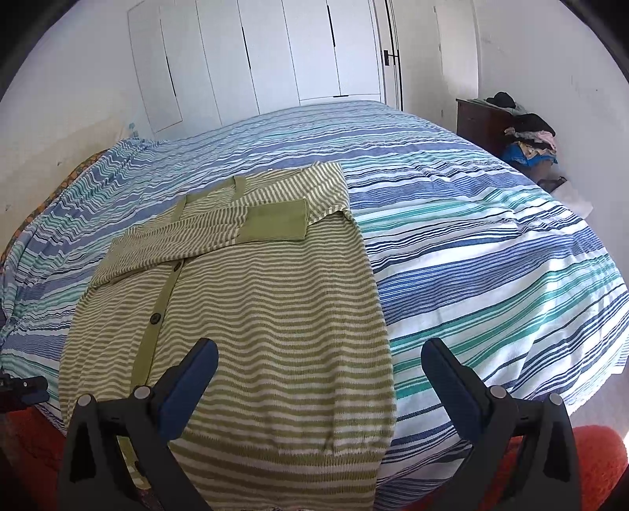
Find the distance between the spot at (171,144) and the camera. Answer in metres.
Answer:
1.210 m
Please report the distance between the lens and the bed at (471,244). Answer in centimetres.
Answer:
24.0 cm
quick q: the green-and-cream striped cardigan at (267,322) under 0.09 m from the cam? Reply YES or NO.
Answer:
NO
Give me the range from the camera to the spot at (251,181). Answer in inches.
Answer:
17.4 in
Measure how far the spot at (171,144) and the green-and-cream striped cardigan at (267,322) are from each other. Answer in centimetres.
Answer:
162.7 cm
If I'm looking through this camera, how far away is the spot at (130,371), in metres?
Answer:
0.165 m
